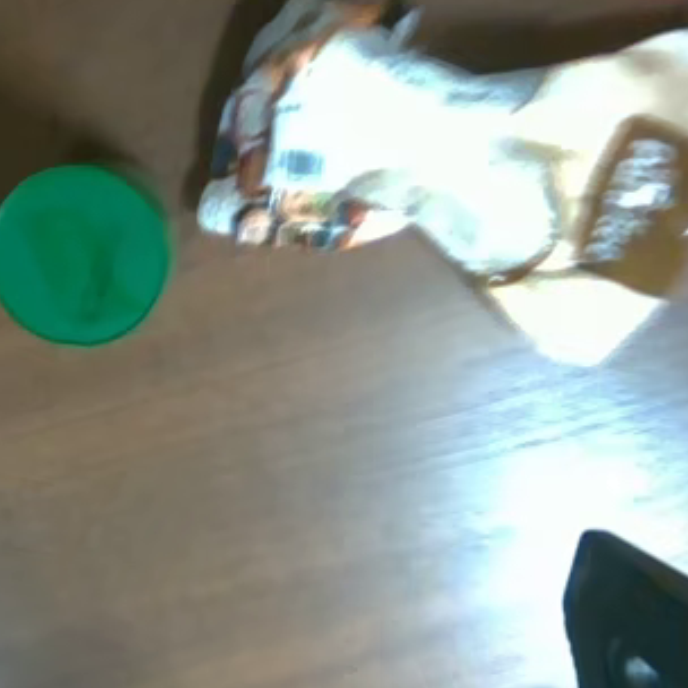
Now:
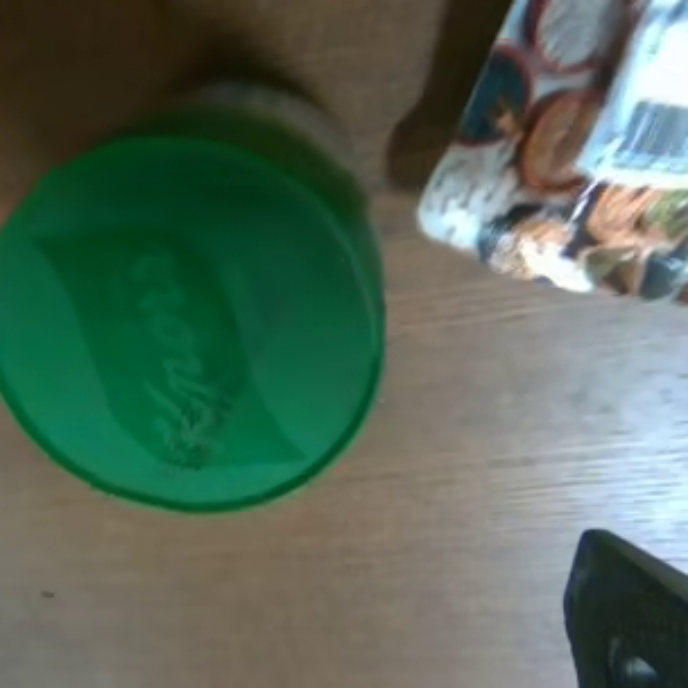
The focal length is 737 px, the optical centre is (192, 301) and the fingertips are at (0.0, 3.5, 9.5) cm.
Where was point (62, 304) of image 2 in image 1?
[26, 250]
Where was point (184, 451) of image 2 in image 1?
[85, 313]
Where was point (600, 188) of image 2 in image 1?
[279, 192]
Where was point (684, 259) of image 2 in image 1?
[330, 225]
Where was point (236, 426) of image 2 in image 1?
[107, 298]
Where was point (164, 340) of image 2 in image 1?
[73, 260]
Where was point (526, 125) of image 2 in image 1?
[240, 166]
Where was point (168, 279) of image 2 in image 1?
[73, 231]
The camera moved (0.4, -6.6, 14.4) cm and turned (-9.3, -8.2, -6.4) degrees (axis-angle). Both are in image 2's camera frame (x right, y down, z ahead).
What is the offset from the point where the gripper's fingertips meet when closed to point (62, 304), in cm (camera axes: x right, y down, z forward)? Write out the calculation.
In image 1: (26, 250)
Lens distortion: small
Without the rotation = (26, 250) rotated by (9.3, 8.2, 6.4) degrees = (145, 117)
Disparity in y = 117 - 304 = -187 px
Pixels from centre = 117 - 301 = -184 px
Depth = (focal length · move down - pixels from centre · move ahead) / disparity = (737 · (-6.6) - (-184) · 14.4) / (-187) = (-4864.2 - (-2649.6)) / (-187) = -2214.6 / (-187) = 11.8 cm
Right of the camera = (x - centre x) · depth / focal length = (62 - 192) · 11.8 / 737 = -2.1 cm
Down from the camera = (y - centre y) · depth / focal length = (304 - 301) · 11.8 / 737 = 0.0 cm
Offset = (right, down, depth) - fingertips = (-2.1, 0.0, 11.8) - (0.0, 3.5, 9.5) = (-2.1, -3.5, 2.3) cm
Between the fingers? no
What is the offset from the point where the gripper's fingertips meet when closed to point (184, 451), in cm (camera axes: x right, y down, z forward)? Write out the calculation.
In image 1: (85, 313)
Lens distortion: small
Without the rotation = (85, 313) rotated by (9.3, 8.2, 6.4) degrees = (197, 187)
Disparity in y = 187 - 451 = -264 px
Pixels from centre = 187 - 301 = -114 px
Depth = (focal length · move down - pixels from centre · move ahead) / disparity = (737 · (-6.6) - (-114) · 14.4) / (-264) = (-4864.2 - (-1641.6)) / (-264) = -3222.6 / (-264) = 12.2 cm
Right of the camera = (x - centre x) · depth / focal length = (184 - 192) · 12.2 / 737 = -0.1 cm
Down from the camera = (y - centre y) · depth / focal length = (451 - 301) · 12.2 / 737 = 2.5 cm
Offset = (right, down, depth) - fingertips = (-0.1, 2.5, 12.2) - (0.0, 3.5, 9.5) = (-0.1, -1.0, 2.7) cm
Between the fingers? no
